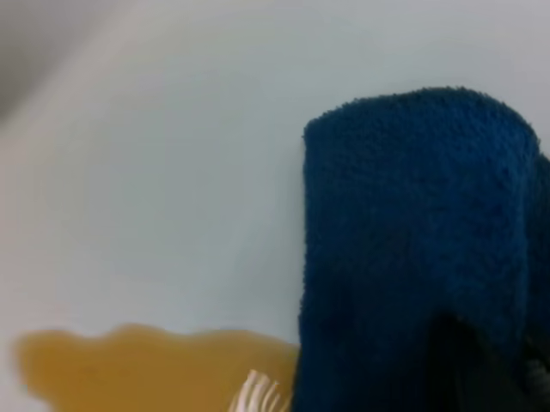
<question>Give the depth of point (x=217, y=236) relative to the camera. Give it in cm.</question>
<answer>14cm</answer>
<question>Is point (x=190, y=80) farther from the camera than point (x=470, y=288), or is it the other way around?</question>
<answer>point (x=190, y=80)</answer>
<question>Which is farther from the spot the photo was taken from, point (x=103, y=71) or point (x=406, y=349)?</question>
<answer>point (x=103, y=71)</answer>
